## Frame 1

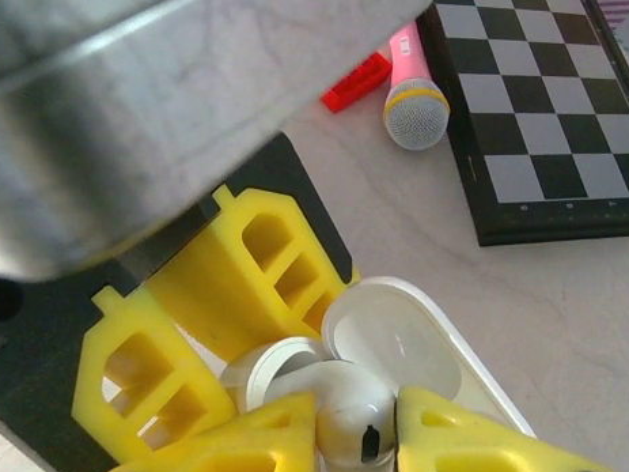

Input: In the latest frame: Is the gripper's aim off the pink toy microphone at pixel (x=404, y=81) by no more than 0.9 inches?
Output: no
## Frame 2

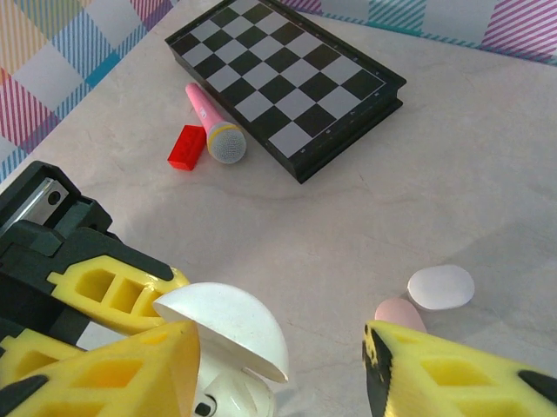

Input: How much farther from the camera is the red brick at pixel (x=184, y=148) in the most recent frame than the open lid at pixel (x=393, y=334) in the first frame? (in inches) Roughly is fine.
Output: 15 inches
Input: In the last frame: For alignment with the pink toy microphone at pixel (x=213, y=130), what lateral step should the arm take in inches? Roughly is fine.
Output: left 3 inches
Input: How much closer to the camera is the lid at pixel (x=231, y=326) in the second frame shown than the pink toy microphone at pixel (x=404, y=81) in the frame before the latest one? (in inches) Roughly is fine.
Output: 13 inches
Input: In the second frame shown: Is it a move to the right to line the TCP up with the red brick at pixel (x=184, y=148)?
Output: no
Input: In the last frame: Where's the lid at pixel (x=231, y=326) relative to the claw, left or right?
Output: left
